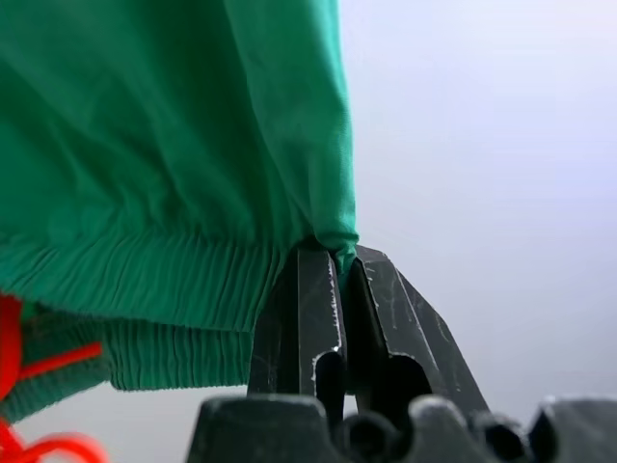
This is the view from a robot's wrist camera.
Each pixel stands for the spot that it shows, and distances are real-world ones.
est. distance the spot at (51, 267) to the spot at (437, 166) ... 41 cm.
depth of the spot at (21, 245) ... 13 cm.
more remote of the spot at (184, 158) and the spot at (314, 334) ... The spot at (184, 158).
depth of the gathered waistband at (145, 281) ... 11 cm.
